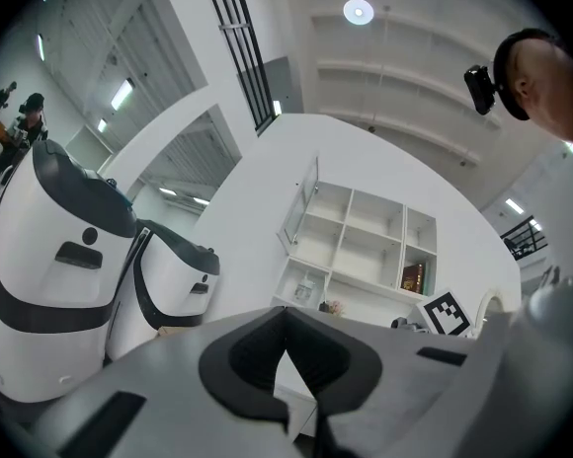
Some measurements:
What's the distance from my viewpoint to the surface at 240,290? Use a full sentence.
The surface at 240,290 lies at roughly 1.11 m from the camera.

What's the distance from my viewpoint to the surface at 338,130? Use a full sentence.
The surface at 338,130 lies at roughly 1.90 m from the camera.

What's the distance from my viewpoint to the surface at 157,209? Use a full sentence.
The surface at 157,209 lies at roughly 4.71 m from the camera.

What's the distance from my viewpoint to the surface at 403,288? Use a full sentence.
The surface at 403,288 lies at roughly 0.88 m from the camera.

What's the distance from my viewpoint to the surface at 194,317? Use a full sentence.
The surface at 194,317 lies at roughly 0.78 m from the camera.

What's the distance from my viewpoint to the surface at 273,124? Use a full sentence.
The surface at 273,124 lies at roughly 2.27 m from the camera.

